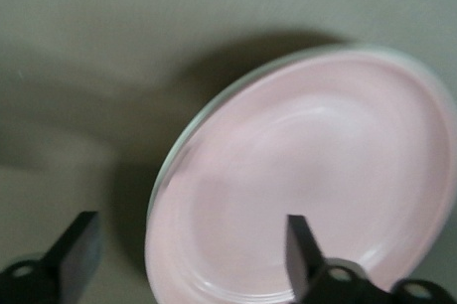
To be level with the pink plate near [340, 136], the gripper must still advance 51 mm.
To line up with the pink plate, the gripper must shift right.
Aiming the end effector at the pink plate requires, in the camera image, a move up.
